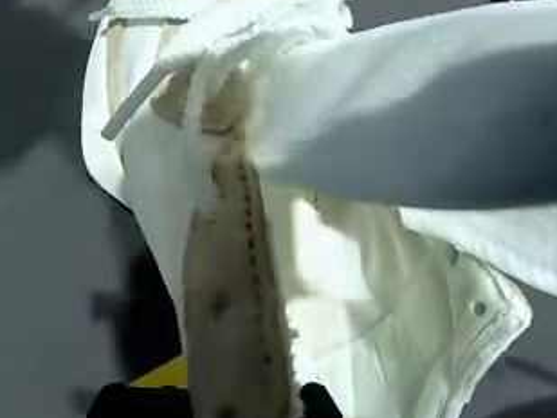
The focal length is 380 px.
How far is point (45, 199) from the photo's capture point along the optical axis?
0.198 meters

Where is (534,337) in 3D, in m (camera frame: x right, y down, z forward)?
(0.223, 0.107, 0.259)

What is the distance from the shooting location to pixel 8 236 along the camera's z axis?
0.621 ft

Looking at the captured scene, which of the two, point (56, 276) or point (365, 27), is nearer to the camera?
point (56, 276)

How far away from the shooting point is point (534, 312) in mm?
262

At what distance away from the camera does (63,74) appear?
21.0cm

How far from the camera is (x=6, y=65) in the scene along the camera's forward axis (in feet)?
0.660

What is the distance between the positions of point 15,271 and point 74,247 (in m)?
0.043

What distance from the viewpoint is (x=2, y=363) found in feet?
0.580

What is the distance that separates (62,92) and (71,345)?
15.9 centimetres

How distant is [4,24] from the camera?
0.669 feet

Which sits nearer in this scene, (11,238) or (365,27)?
(11,238)

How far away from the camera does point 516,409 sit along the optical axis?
24.8 cm

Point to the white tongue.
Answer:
[496,123]

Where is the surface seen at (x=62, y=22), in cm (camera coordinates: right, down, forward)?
(-14.8, -13.3, 21.4)

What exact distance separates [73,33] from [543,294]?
1.380 ft

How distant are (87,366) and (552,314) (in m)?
0.366

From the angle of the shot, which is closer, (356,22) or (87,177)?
(87,177)
